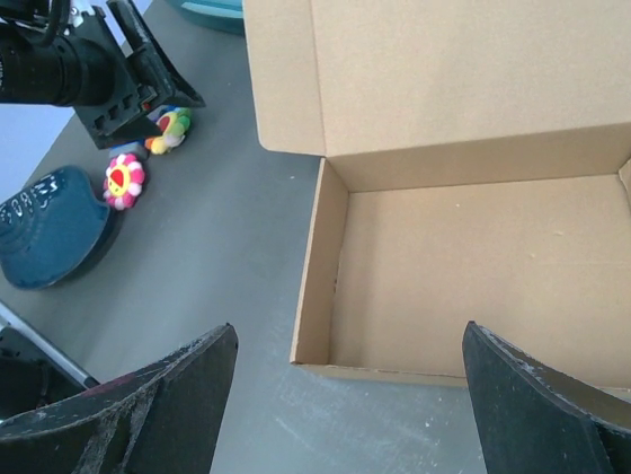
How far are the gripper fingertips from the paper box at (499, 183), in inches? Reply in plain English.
Straight-line range from the fingertips to the paper box: 11.5 inches.

